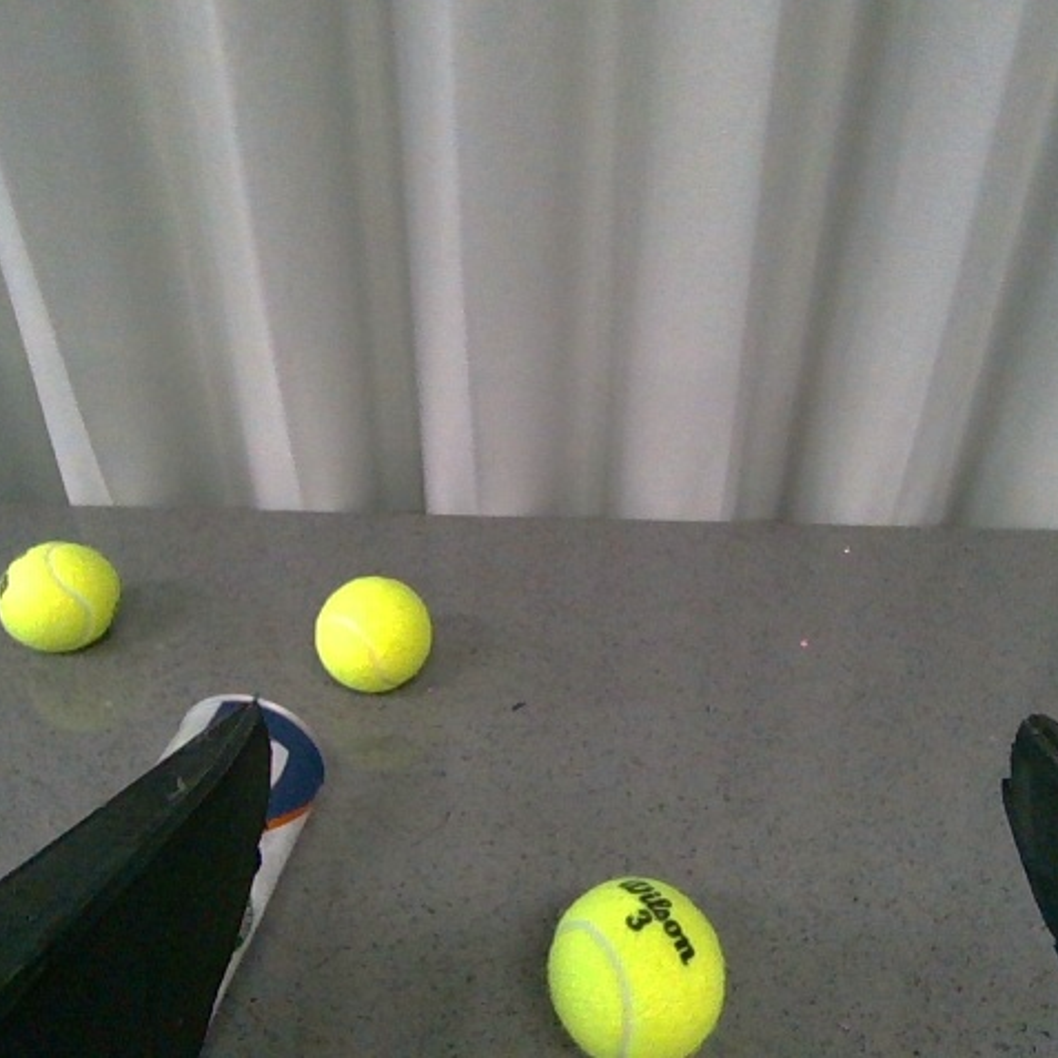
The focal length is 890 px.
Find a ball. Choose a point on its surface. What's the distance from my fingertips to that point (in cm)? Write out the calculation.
Where the fingertips would meet: at (622, 734), depth ≈ 10.0 cm
Ball: at (633, 965), depth ≈ 32.1 cm
Ahead = object depth − fingertip depth = 32.1 − 10.0 = 22.1 cm
Right of the fingertips ≈ 2.1 cm
Down from the fingertips ≈ 13.4 cm
Distance = √(ahead² + right² + down²) = √(22.1² + 2.1² + 13.4²) = 25.9 cm
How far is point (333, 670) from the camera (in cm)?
51.4
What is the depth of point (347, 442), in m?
0.704
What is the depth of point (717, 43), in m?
0.541
